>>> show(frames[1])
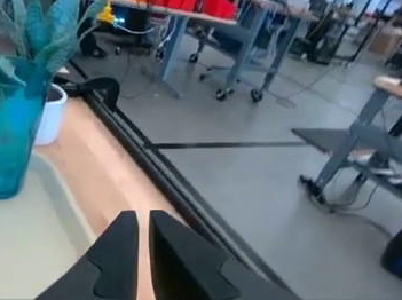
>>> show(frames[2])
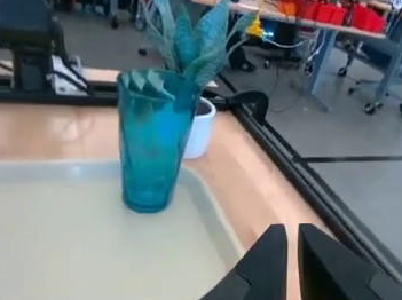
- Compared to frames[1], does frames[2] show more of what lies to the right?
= no
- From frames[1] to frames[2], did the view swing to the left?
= yes
